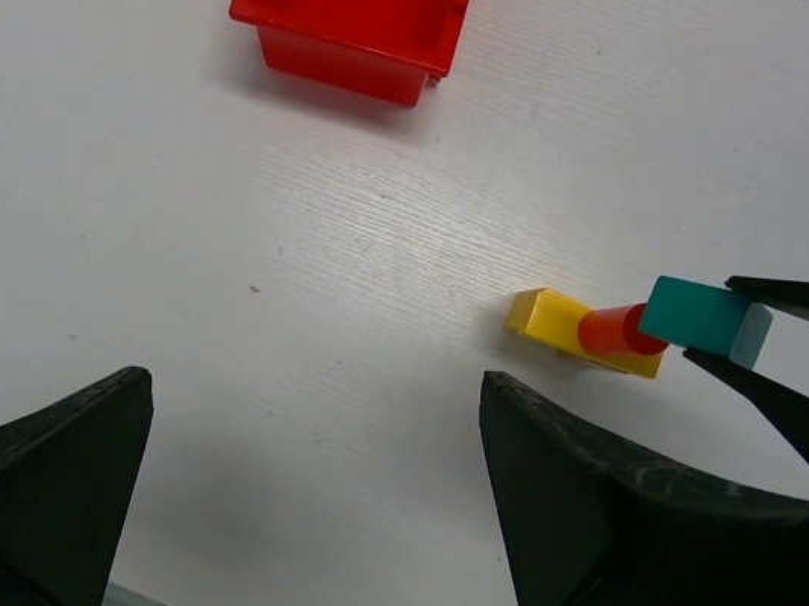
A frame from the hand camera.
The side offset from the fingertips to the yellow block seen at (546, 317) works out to 11.8 centimetres to the right.
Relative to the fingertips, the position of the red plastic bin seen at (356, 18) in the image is higher.
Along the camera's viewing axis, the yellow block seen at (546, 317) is 31.8 centimetres out.
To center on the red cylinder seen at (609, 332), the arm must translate right.
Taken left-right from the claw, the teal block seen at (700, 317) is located 14.8 centimetres to the right.
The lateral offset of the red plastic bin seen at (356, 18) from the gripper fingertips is 1.8 centimetres to the right.
